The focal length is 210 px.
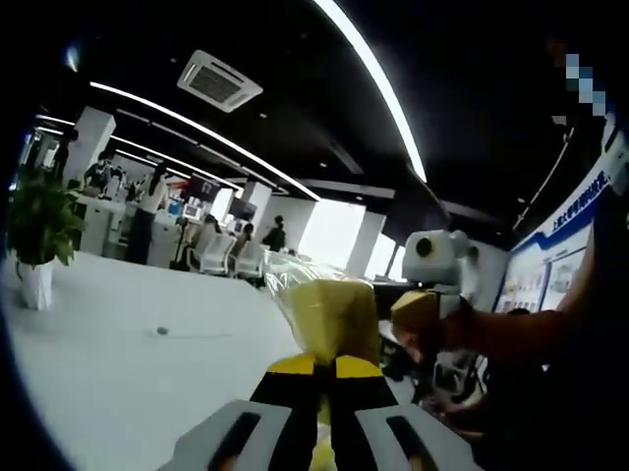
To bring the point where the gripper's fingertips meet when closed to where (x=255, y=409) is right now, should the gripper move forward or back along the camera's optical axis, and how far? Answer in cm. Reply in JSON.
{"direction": "back", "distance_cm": 7.4}

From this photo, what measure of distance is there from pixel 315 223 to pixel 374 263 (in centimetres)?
196.7

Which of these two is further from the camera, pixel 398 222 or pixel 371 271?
pixel 371 271

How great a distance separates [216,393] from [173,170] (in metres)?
6.70

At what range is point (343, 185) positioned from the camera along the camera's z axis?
172.25 inches

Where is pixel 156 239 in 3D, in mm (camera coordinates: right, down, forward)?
(-2406, -195, 2241)

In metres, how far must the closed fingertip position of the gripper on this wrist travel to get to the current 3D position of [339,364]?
0.03

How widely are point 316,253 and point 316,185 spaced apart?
1.71 m

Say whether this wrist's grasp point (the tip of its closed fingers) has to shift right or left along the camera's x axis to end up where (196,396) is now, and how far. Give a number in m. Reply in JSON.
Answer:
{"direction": "left", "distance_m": 0.256}

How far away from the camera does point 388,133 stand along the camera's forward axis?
7.781ft

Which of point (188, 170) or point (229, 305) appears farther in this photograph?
point (188, 170)

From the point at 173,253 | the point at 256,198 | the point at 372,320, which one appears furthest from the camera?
the point at 256,198

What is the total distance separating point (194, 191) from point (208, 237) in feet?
3.35

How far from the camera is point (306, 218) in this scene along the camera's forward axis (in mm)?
5537

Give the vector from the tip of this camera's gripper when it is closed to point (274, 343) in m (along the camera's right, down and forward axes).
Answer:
(-0.172, 0.261, 0.530)

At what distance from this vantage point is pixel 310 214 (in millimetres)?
5543

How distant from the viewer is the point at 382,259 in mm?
4541

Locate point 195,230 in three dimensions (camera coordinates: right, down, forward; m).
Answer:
(-1.837, -0.331, 2.508)

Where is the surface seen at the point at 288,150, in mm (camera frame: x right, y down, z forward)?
(-729, -2035, 3706)

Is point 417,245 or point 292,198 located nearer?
point 417,245

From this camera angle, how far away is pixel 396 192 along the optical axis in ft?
2.60

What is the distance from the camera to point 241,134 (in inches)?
131.27

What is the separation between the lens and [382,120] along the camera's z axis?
213.1 centimetres

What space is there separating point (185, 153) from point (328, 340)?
6993mm

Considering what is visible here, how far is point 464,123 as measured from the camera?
148.4 centimetres

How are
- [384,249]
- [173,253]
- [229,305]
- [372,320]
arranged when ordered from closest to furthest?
[372,320]
[229,305]
[173,253]
[384,249]

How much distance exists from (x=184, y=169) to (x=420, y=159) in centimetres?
627.8
